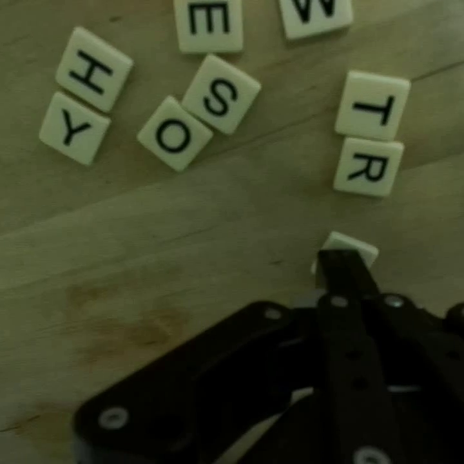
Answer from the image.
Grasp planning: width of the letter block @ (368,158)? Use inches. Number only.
0.7
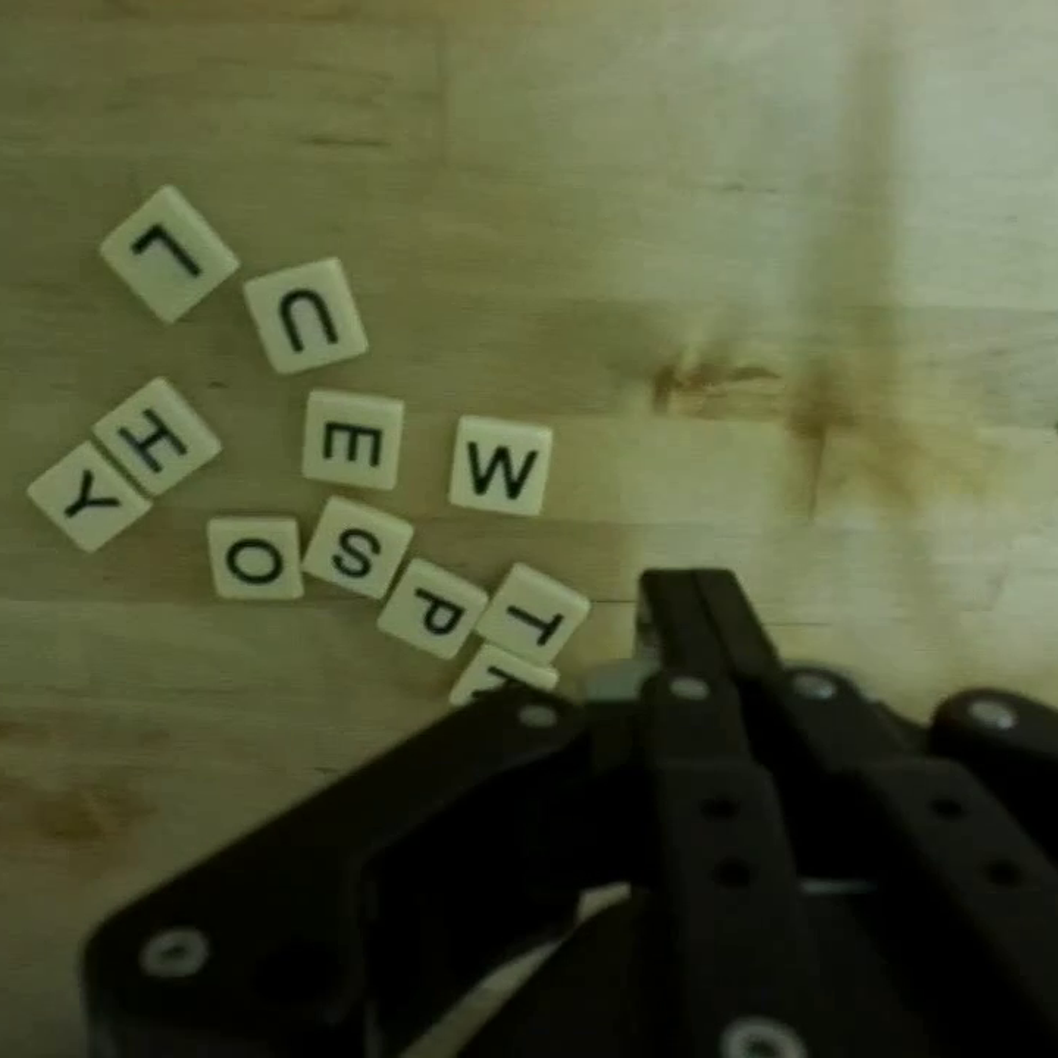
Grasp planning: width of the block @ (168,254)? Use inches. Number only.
0.7
